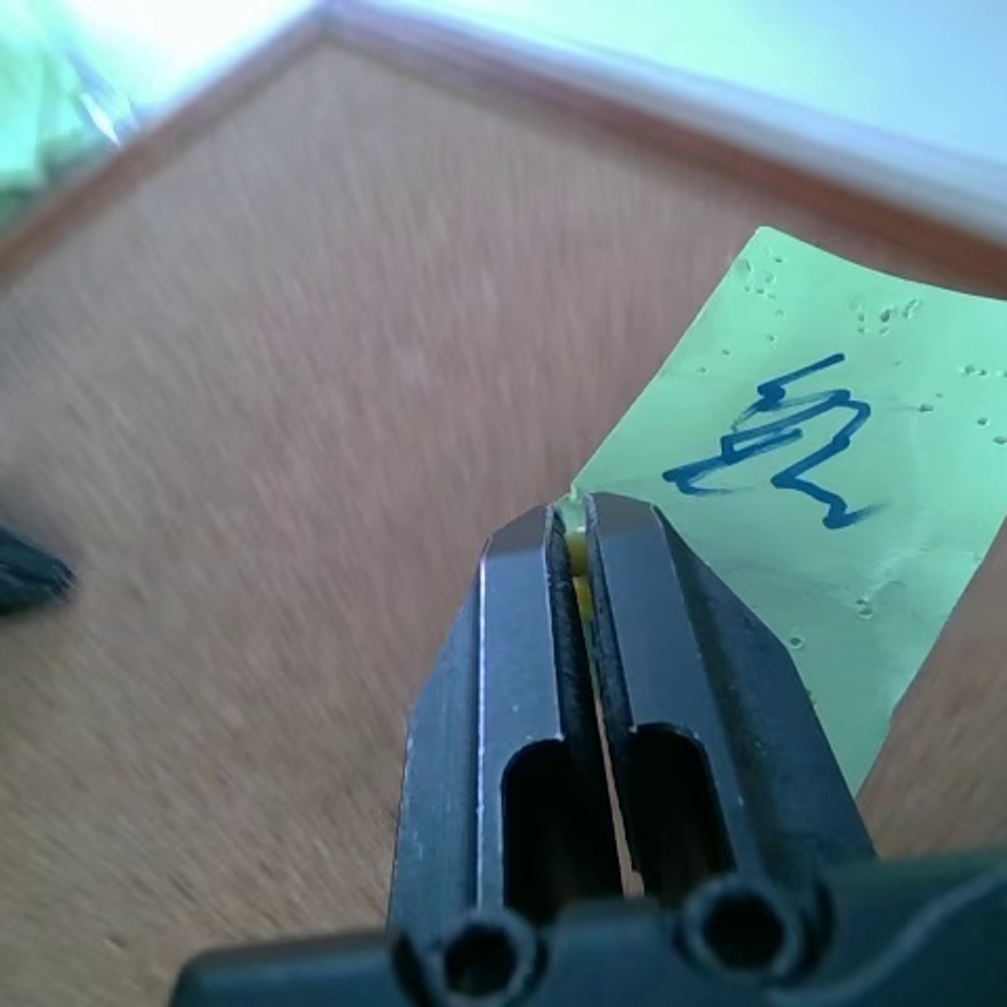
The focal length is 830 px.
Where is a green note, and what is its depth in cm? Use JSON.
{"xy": [846, 420], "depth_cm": 13.0}
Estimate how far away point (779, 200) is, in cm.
19.9
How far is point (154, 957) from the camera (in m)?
0.141
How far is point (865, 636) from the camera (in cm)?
11.8
